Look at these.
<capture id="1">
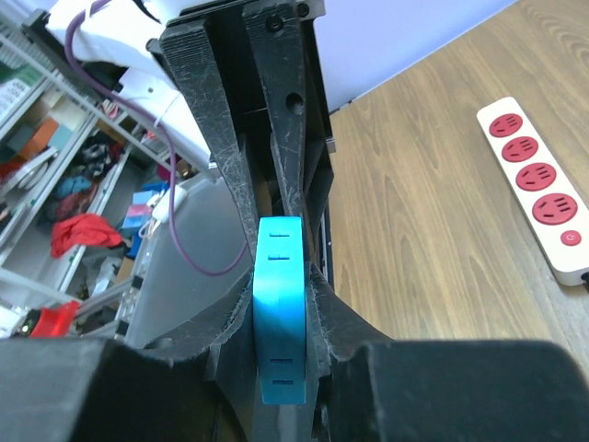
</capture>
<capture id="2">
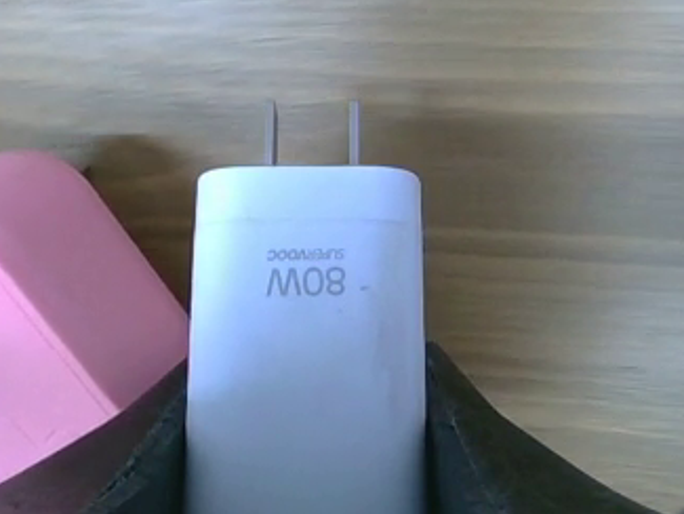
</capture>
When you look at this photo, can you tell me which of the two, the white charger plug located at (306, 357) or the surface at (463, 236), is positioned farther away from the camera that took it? The surface at (463, 236)
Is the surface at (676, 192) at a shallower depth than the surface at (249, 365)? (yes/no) No
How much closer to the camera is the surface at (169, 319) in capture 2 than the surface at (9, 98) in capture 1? 1.880 meters
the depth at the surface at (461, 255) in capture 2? About 0.164 meters
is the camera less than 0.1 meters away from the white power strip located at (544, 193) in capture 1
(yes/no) No
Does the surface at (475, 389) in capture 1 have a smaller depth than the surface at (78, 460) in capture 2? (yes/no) Yes
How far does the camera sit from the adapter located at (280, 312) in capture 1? About 0.112 meters
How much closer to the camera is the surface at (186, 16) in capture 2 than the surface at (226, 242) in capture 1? 0.577 meters
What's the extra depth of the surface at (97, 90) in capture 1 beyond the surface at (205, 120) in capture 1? About 0.272 meters
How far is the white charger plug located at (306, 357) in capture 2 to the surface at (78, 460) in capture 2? About 0.029 meters
